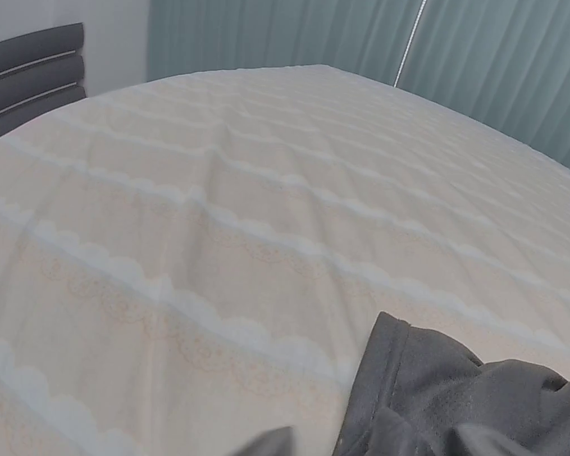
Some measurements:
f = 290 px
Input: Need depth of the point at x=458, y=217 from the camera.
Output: 0.270 m.
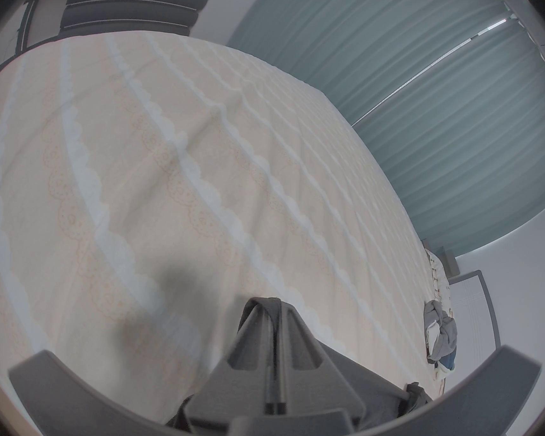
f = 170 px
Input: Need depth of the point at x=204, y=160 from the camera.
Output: 0.137 m.
